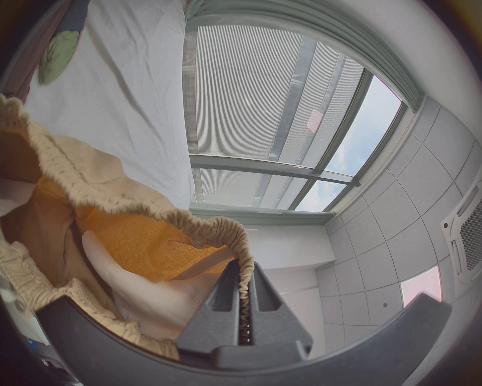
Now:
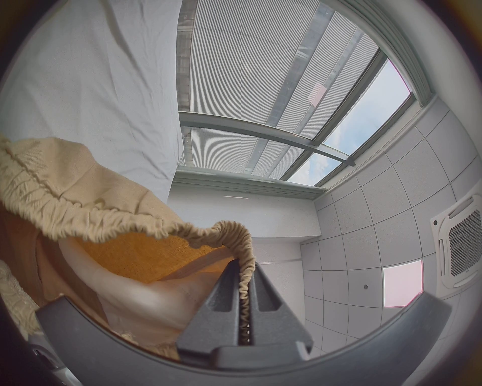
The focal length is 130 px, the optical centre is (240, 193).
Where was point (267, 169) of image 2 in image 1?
[274, 200]
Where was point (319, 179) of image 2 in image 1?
[326, 204]
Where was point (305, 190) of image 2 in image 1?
[314, 216]
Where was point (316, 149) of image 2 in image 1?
[319, 177]
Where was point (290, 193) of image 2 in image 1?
[300, 221]
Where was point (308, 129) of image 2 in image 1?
[309, 158]
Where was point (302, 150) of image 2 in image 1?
[306, 180]
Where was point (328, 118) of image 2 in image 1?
[326, 145]
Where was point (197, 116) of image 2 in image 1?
[206, 158]
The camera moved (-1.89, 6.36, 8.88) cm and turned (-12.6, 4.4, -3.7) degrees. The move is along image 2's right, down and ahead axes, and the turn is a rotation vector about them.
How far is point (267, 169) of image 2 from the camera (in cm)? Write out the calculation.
Match in image 1: (274, 200)
Lens distortion: small
Without the rotation = (274, 200) rotated by (12.6, -4.4, 3.7) degrees = (264, 173)
Disparity in y = 173 - 169 = 4 px, too small to triangulate
Depth: about 195.1 cm
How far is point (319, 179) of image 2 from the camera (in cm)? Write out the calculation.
Match in image 1: (326, 204)
Lens distortion: too large to triangulate
Depth: about 232.6 cm
